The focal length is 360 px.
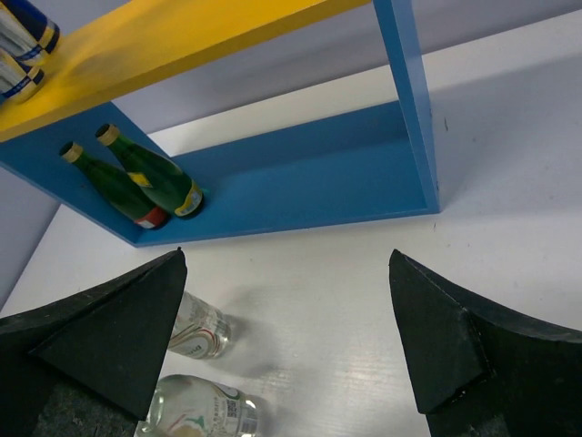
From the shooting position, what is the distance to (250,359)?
42.6 cm

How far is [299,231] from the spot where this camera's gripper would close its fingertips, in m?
0.344

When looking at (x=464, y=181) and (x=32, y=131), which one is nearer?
(x=464, y=181)

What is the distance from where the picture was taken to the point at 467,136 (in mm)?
456

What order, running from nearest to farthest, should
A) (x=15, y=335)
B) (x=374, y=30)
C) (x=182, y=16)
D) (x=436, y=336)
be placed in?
(x=15, y=335) → (x=436, y=336) → (x=182, y=16) → (x=374, y=30)

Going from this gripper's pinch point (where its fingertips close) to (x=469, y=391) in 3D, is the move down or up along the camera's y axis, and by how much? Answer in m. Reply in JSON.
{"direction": "down", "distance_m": 0.021}

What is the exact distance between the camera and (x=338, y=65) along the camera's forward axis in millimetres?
619

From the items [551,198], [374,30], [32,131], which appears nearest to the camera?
[551,198]

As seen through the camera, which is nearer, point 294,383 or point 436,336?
point 436,336

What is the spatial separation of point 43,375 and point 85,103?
1.130 feet

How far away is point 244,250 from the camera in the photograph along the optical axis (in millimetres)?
518

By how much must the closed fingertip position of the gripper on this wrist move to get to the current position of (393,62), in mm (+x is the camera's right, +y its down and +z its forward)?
(75, -131, 110)

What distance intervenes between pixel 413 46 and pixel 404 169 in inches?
6.82

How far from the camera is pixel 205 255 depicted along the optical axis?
54.8cm

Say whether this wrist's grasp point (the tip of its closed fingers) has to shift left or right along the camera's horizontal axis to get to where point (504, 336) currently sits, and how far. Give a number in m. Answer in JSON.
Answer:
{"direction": "right", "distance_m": 0.044}

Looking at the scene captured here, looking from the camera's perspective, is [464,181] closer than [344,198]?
Yes

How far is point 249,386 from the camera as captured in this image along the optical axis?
1.340 feet

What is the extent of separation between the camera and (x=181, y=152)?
725mm

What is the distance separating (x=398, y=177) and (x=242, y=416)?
0.327 metres

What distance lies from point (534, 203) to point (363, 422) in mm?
287

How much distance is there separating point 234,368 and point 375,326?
17.8 centimetres

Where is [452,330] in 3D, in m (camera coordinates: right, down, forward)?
(0.038, 0.028, 0.087)

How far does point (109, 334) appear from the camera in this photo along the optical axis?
3.62 inches

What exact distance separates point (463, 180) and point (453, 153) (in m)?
0.045

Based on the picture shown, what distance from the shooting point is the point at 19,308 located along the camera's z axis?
2.274ft

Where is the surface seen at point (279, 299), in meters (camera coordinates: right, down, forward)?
(-0.024, 0.105, 0.451)

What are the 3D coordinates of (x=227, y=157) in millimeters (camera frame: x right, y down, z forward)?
(-126, -106, 637)
